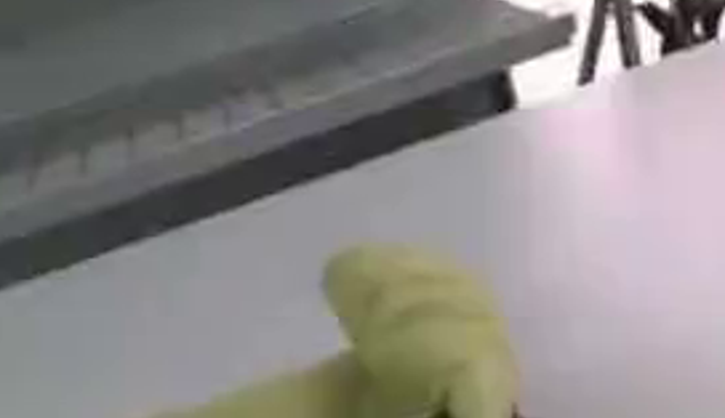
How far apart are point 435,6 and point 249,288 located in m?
0.904

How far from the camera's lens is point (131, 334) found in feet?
1.468

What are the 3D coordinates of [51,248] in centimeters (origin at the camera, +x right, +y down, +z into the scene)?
(-44.2, 5.8, 129.4)

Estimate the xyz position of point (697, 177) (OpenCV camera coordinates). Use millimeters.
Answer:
(166, -16, 424)

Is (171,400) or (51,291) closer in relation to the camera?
(171,400)

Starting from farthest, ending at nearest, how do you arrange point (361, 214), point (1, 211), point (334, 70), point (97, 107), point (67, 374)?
point (97, 107) > point (334, 70) > point (1, 211) > point (361, 214) > point (67, 374)

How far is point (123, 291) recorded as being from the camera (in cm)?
49.9

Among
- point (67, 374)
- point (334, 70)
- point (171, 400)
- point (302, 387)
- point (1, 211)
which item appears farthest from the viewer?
point (334, 70)

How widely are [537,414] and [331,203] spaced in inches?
10.08

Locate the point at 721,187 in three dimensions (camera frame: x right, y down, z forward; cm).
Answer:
(17.1, -1.0, 40.9)

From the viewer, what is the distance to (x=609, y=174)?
0.457 metres

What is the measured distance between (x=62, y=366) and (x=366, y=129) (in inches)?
37.01

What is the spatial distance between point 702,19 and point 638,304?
96.9cm

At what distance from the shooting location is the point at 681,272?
0.351 meters

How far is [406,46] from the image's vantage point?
111.0cm

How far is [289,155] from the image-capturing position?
1.325 metres

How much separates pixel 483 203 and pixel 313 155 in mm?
891

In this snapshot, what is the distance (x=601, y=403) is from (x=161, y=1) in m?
1.103

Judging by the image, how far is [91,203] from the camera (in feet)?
3.219

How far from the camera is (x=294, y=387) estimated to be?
0.342 meters

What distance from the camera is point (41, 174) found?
104.7 cm

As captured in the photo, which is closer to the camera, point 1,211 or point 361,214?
point 361,214

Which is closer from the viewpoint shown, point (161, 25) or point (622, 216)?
point (622, 216)
